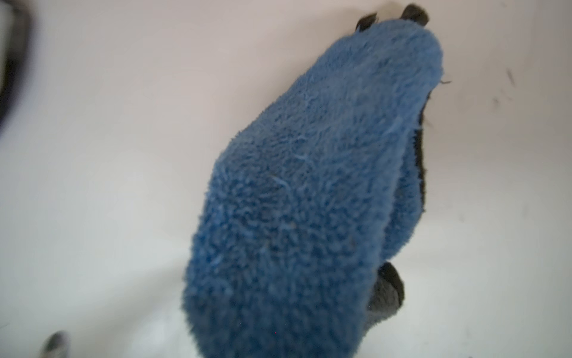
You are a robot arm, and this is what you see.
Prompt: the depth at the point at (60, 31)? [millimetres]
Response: 133 mm

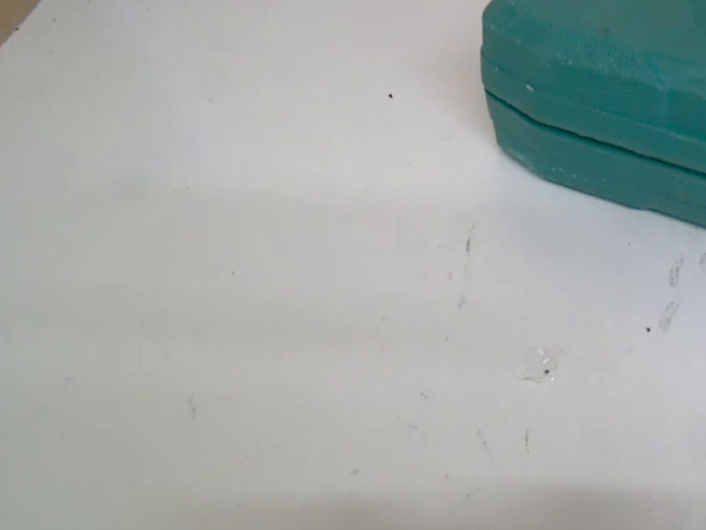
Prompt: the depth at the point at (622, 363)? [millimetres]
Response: 164 mm

